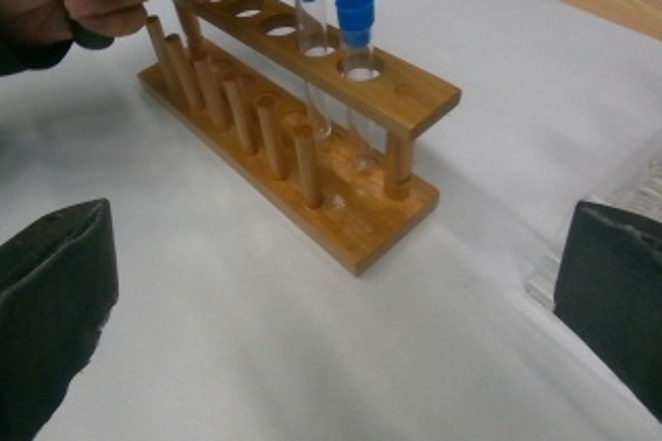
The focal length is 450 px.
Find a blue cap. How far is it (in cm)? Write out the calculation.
Location: (354, 3)
Edges: (338, 17), (373, 17)
Apparent size = 373 - 338 = 35 px
True size ≈ 1.5 cm
Depth = focal length × true size / apparent size = 450 × 1.5 / 35 = 19.3 cm
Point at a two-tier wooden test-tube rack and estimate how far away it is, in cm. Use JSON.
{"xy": [354, 211], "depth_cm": 25.1}
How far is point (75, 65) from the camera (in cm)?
40.7
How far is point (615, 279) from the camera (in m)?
0.073
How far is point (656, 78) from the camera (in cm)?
31.3
